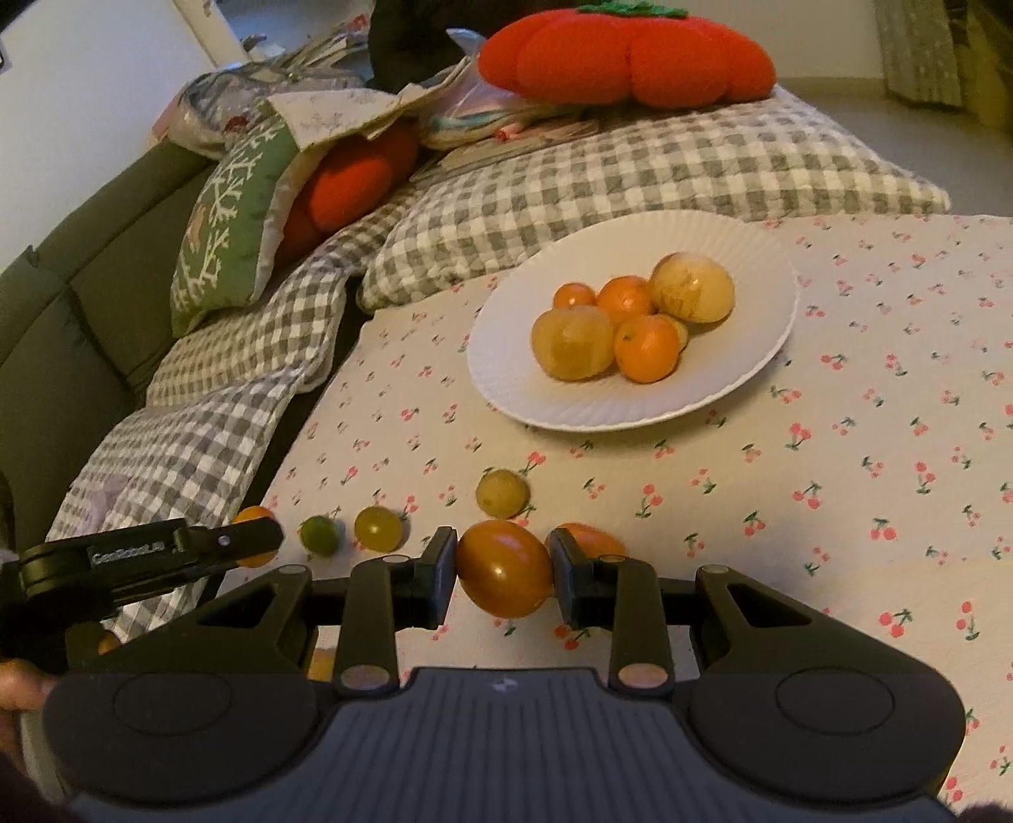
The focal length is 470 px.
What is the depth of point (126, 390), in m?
0.654
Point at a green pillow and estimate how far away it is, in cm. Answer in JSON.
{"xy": [233, 209], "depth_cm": 46.9}
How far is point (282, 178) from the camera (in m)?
0.492
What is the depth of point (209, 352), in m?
0.574
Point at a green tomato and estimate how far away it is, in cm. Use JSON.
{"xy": [318, 535], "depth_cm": 29.2}
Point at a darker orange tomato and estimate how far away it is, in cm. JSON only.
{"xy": [503, 566], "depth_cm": 12.7}
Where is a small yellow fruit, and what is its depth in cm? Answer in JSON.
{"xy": [503, 492], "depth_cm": 24.9}
